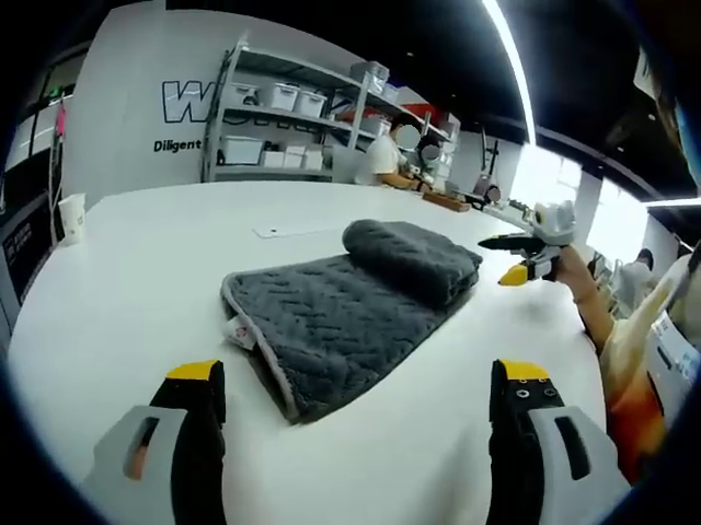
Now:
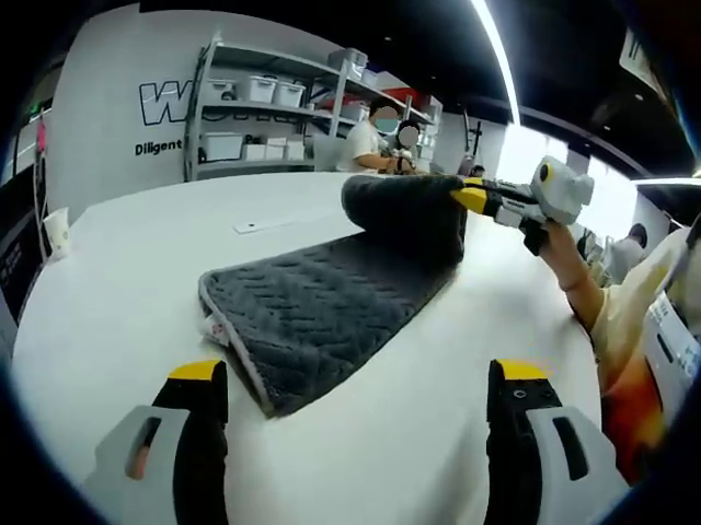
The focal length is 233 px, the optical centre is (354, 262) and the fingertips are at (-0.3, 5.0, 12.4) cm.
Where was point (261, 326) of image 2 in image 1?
[287, 332]
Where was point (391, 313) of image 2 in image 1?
[414, 326]
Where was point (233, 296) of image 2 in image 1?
[258, 301]
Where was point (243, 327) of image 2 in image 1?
[270, 332]
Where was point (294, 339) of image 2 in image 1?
[320, 347]
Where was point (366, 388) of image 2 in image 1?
[384, 398]
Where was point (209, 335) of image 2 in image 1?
[232, 337]
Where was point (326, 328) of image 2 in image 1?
[353, 338]
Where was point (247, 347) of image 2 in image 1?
[275, 353]
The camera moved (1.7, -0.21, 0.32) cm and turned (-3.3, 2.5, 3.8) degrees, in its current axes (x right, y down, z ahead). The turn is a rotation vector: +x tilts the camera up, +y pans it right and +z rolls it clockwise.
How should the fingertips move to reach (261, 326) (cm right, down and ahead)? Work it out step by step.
Same point in image 1: (287, 332)
Lens distortion: too large to triangulate
Depth by eye ≈ 16.7 cm
Right of the camera ≈ -7.3 cm
Down from the camera ≈ 5.1 cm
From the fingertips = (right, down, depth) - fingertips = (-7.3, 5.1, 16.7) - (-0.3, 5.0, 12.4) = (-7.0, 0.1, 4.3) cm
Between the fingers? no
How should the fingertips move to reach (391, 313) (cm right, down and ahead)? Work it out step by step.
Same point in image 1: (414, 326)
Lens distortion: too large to triangulate
Depth by eye ≈ 21.4 cm
Right of the camera ≈ 3.5 cm
Down from the camera ≈ 4.8 cm
From the fingertips = (right, down, depth) - fingertips = (3.5, 4.8, 21.4) - (-0.3, 5.0, 12.4) = (3.8, -0.2, 9.0) cm
Between the fingers? no
